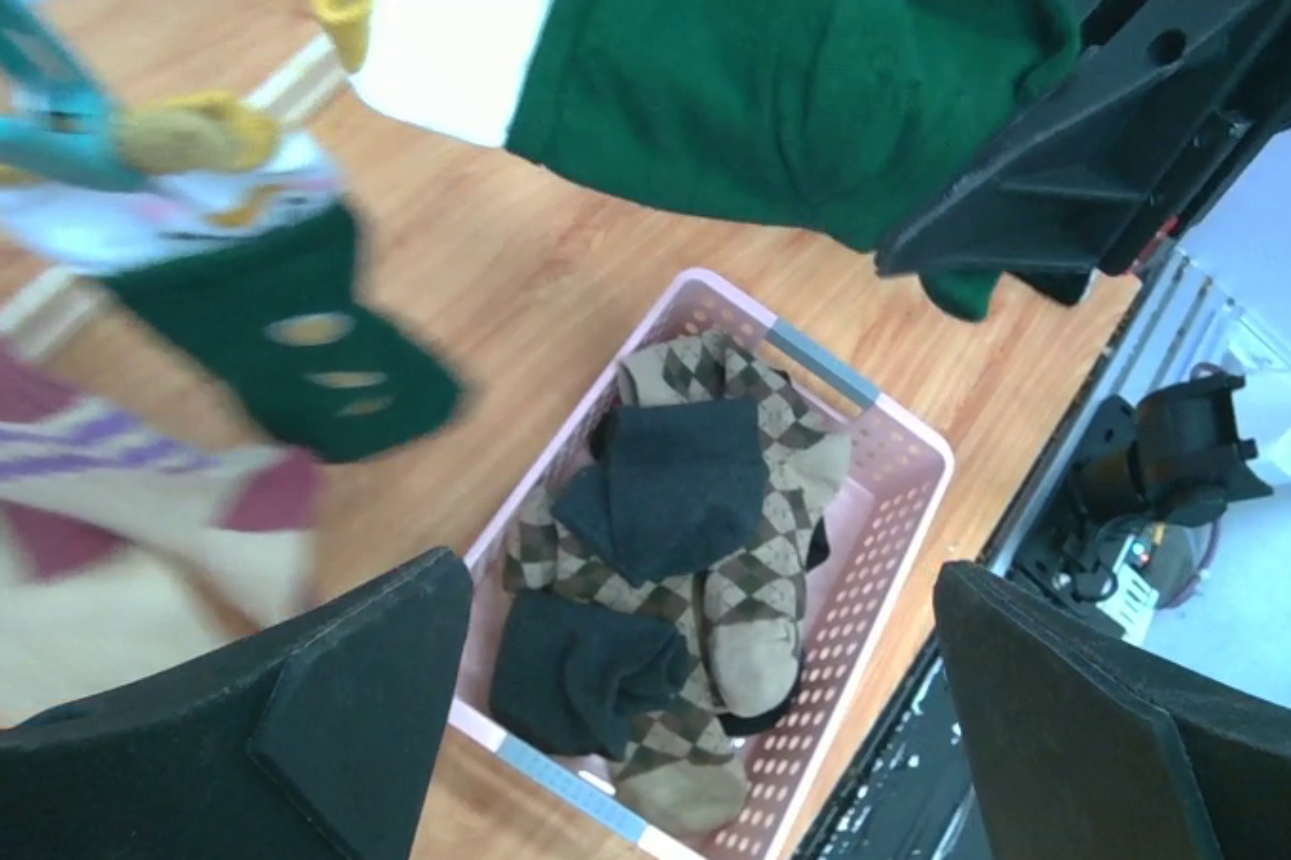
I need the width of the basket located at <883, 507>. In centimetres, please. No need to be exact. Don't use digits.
twenty-one centimetres
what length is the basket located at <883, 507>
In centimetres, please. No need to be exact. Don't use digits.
twenty-nine centimetres
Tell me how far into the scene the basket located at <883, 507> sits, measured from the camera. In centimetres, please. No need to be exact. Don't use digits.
fifty-five centimetres
